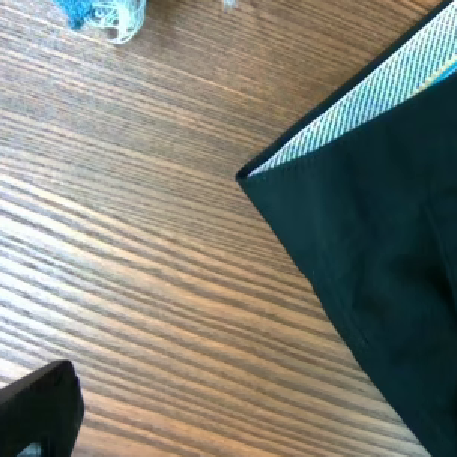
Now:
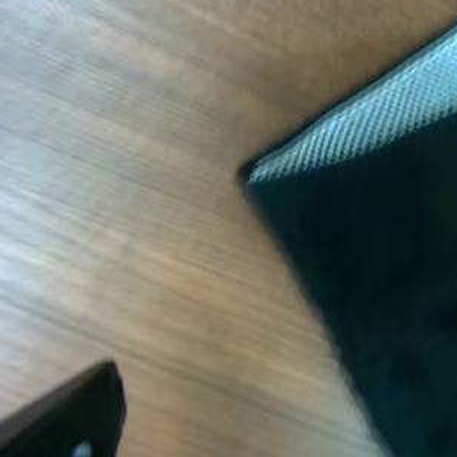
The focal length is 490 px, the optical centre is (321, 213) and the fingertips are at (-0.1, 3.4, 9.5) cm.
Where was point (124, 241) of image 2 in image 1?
[171, 236]
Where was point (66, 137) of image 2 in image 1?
[129, 171]
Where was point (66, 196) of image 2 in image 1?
[132, 209]
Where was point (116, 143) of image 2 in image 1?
[161, 171]
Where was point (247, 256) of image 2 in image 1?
[255, 239]
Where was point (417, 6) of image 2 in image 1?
[349, 57]
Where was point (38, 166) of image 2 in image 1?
[113, 191]
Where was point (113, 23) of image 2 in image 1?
[152, 95]
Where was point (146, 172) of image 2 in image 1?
[182, 188]
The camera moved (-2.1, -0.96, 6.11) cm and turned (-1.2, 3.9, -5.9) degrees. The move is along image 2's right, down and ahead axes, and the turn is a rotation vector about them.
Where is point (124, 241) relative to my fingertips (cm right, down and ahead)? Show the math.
Match in image 1: (171, 236)
Lens distortion: small
Without the rotation = (171, 236) rotated by (1.2, -3.9, 5.9) degrees = (133, 209)
Shift in y = 209 - 241 = -32 px
Pixels from centre = 209 - 213 = -4 px
Depth = (focal length × move down - pixels from centre × move ahead) / shift = (490 × (-0.96) - (-4) × 6.11) / (-32) = (-470.4 - (-24.44)) / (-32) = -445.96 / (-32) = 13.9 cm
Right of the camera = (x - centre x) × depth / focal length = (124 - 321) × 13.9 / 490 = -5.6 cm
Down from the camera = (y - centre y) × depth / focal length = (241 - 213) × 13.9 / 490 = 0.8 cm
From the fingertips = (right, down, depth) - fingertips = (-5.6, 0.8, 13.9) - (-0.1, 3.4, 9.5) = (-5.5, -2.6, 4.4) cm
Would closing now pinch that exact spot? no
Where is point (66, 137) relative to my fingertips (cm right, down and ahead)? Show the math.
Match in image 1: (129, 171)
Lens distortion: small
Without the rotation = (129, 171) rotated by (1.2, -3.9, 5.9) degrees = (95, 137)
Shift in x = 95 - 66 = 29 px
Pixels from centre = 95 - 321 = -226 px
Depth = (focal length × move right - pixels from centre × move ahead) / shift = (490 × (-2.1) - (-226) × 6.11) / 29 = (-1029 - (-1380.86)) / 29 = 351.86 / 29 = 12.1 cm
Right of the camera = (x - centre x) × depth / focal length = (66 - 321) × 12.1 / 490 = -6.3 cm
Down from the camera = (y - centre y) × depth / focal length = (137 - 213) × 12.1 / 490 = -1.9 cm
From the fingertips = (right, down, depth) - fingertips = (-6.3, -1.9, 12.1) - (-0.1, 3.4, 9.5) = (-6.2, -5.3, 2.6) cm
Would closing now pinch that exact spot? no
